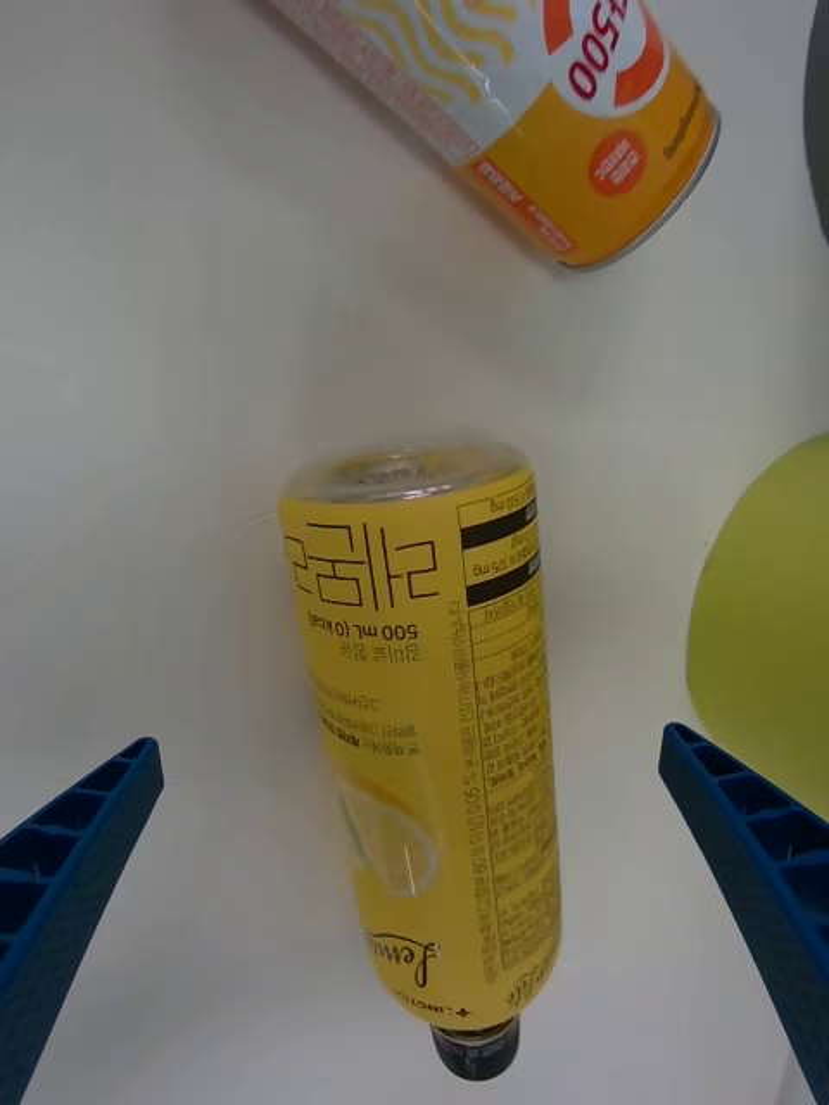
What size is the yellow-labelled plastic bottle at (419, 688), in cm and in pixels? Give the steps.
True size ≈ 20.4 cm
Opposite edges: (404, 447), (444, 1064)
Size in pixels = √((444 - 404)² + (1064 - 447)²) = 618 px
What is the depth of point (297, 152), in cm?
17.1
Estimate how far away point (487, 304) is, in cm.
20.4
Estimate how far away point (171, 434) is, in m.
0.174
